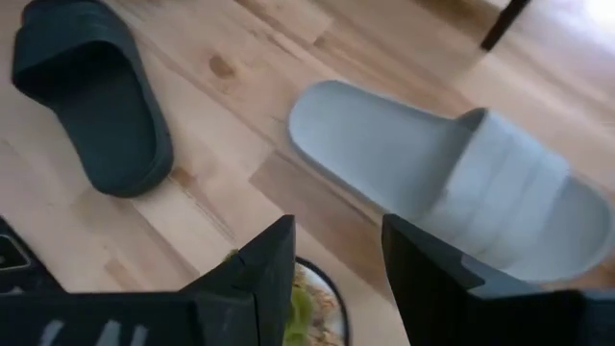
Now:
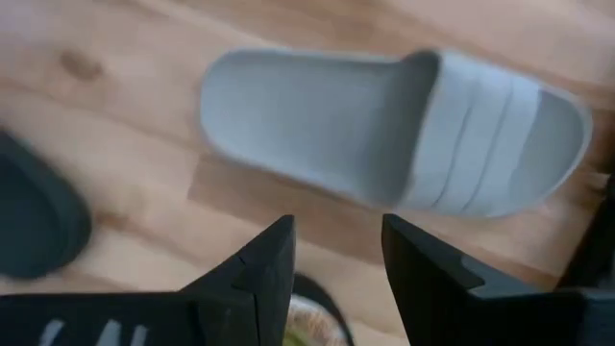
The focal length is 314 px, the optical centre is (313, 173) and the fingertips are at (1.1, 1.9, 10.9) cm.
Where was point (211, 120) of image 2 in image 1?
[296, 123]
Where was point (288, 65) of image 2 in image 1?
[367, 103]
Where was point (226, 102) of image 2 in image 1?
[311, 114]
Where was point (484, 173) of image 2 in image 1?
[508, 220]
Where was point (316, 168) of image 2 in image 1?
[362, 178]
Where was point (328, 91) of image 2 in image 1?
[390, 131]
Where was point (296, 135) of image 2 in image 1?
[354, 151]
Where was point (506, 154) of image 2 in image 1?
[531, 210]
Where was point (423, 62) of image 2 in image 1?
[469, 122]
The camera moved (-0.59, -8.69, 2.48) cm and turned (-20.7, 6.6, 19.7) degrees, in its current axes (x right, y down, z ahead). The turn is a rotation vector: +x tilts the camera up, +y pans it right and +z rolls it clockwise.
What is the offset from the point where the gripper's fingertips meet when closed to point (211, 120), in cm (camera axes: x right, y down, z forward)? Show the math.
In image 1: (296, 123)
Lens distortion: small
Without the rotation = (296, 123) rotated by (20.7, -6.6, -19.7) degrees = (215, 11)
Shift in y = 11 - 120 = -109 px
Pixels from centre = 11 - 173 = -162 px
Depth = (focal length * move down - pixels from centre * move ahead) / shift = (314 * (-8.69) - (-162) * 2.48) / (-109) = (-2728.66 - (-401.76)) / (-109) = -2326.9 / (-109) = 21.3 cm
Right of the camera = (x - centre x) * depth / focal length = (211 - 313) * 21.3 / 314 = -6.9 cm
Down from the camera = (y - centre y) * depth / focal length = (120 - 173) * 21.3 / 314 = -3.6 cm
From the fingertips = (right, down, depth) - fingertips = (-6.9, -3.6, 21.3) - (1.1, 1.9, 10.9) = (-8.0, -5.5, 10.4) cm
Between the fingers? no
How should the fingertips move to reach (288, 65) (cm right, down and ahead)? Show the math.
In image 1: (367, 103)
Lens distortion: small
Without the rotation = (367, 103) rotated by (20.7, -6.6, -19.7) degrees = (284, -40)
Shift in y = -40 - 65 = -105 px
Pixels from centre = -40 - 173 = -213 px
Depth = (focal length * move down - pixels from centre * move ahead) / shift = (314 * (-8.69) - (-213) * 2.48) / (-105) = (-2728.66 - (-528.24)) / (-105) = -2200.42 / (-105) = 21.0 cm
Right of the camera = (x - centre x) * depth / focal length = (288 - 313) * 21.0 / 314 = -1.7 cm
Down from the camera = (y - centre y) * depth / focal length = (65 - 173) * 21.0 / 314 = -7.2 cm
From the fingertips = (right, down, depth) - fingertips = (-1.7, -7.2, 21.0) - (1.1, 1.9, 10.9) = (-2.8, -9.1, 10.1) cm
Between the fingers? no
